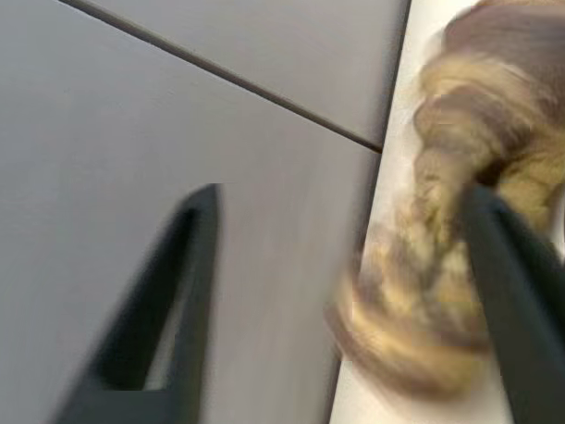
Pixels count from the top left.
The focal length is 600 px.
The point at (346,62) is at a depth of 28.9 cm.
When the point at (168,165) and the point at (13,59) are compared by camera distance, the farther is the point at (168,165).
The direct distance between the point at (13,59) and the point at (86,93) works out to 2.5 cm.
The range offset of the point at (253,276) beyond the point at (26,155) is 6.3 cm.
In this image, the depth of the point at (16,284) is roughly 19.9 cm.
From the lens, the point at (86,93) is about 21.1 cm away.
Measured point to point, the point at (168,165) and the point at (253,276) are 6.3 cm apart.
